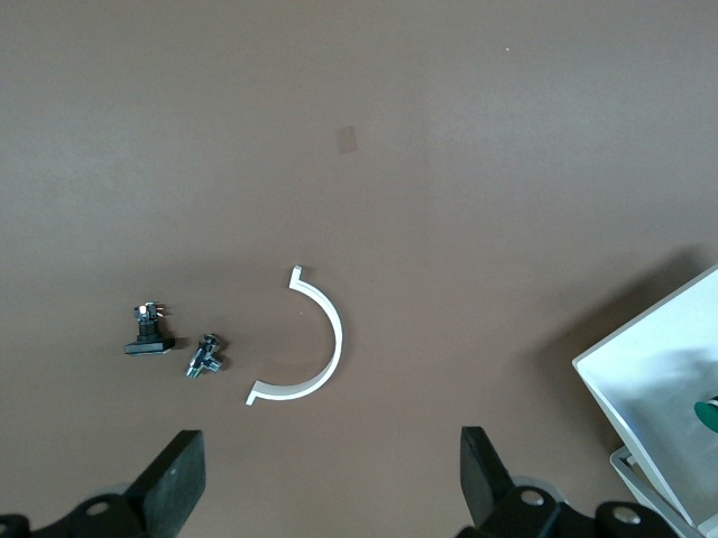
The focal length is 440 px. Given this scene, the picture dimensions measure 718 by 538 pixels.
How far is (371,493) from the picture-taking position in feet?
2.048

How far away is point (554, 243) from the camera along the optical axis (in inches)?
21.73

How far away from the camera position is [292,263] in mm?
555

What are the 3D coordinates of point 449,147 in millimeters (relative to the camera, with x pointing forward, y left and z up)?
(527, -105, 154)

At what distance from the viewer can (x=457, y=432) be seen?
60.6cm

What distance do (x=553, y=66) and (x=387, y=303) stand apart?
0.347m

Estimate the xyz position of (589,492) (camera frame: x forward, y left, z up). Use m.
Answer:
(0.627, -0.331, -0.319)

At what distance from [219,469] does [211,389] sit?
0.123m

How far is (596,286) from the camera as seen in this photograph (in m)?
0.564

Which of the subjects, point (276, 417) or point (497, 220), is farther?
point (276, 417)

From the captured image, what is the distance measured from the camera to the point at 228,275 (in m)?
0.557

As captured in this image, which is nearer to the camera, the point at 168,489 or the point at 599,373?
the point at 168,489

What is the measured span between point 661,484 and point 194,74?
720mm

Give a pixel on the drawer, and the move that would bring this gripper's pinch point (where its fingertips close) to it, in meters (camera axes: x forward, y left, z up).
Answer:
(661, 370), offset (0.404, -0.405, -0.065)

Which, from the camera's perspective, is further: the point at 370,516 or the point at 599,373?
the point at 370,516

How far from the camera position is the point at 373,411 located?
59.8 centimetres

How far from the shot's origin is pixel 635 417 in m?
0.577

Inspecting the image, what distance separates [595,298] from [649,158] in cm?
18.5
